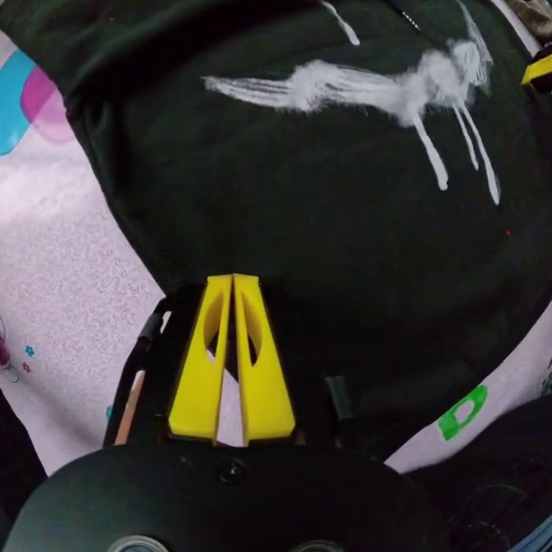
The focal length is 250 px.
Depth-wise, of point (48, 467) and point (57, 391), the nearer is point (57, 391).
Of point (432, 386) and point (434, 168), the one farther from the camera is point (432, 386).
The estimated depth of point (432, 343) from the camera is 0.219 m.
In camera coordinates, point (382, 443) has a depth of 0.233 m.
The straight-line distance between point (434, 168) and point (382, 443) is 0.279 m.
The camera sees point (413, 364) at a depth of 0.221 m.
